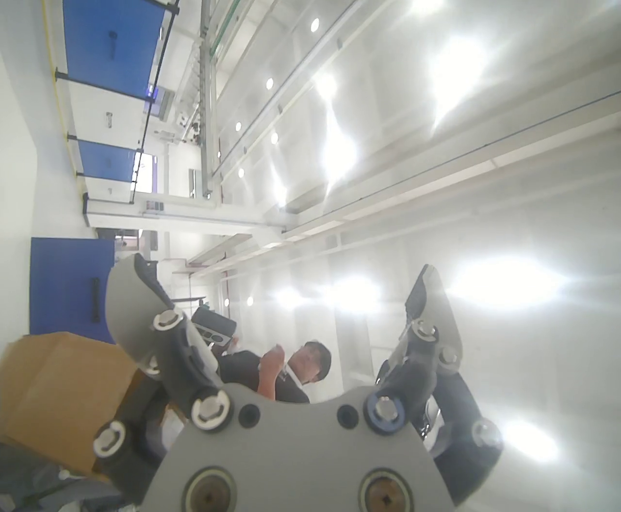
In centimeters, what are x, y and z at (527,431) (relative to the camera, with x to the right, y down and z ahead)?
(326.6, 254.2, 299.9)

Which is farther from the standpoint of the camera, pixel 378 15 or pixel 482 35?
pixel 378 15

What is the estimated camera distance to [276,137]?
5763 mm

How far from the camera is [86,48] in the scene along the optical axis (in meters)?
2.205

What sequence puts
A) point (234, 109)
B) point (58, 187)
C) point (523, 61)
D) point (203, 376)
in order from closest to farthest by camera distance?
point (203, 376) < point (523, 61) < point (58, 187) < point (234, 109)

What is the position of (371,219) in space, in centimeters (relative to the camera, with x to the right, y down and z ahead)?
(152.2, -78.3, 505.4)

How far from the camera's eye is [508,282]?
3.245 metres

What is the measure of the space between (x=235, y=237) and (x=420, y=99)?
5840 mm

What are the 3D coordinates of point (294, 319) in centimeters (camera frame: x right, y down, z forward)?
(-18.0, 173.5, 631.9)

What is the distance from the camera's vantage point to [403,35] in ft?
11.291

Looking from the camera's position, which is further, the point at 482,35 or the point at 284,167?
the point at 284,167

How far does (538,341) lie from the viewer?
295.7 cm

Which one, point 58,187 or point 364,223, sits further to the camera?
point 364,223

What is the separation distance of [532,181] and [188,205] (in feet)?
22.455

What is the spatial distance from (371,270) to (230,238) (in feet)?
14.979

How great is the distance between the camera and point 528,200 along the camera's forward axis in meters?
3.145

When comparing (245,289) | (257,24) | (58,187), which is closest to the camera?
(58,187)

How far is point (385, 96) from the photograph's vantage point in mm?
4002

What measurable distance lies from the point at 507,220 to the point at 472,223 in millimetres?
462

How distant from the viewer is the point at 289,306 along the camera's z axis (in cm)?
654.0

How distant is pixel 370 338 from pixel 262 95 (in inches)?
239.79

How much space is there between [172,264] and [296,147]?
5499mm

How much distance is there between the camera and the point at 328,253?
19.469ft
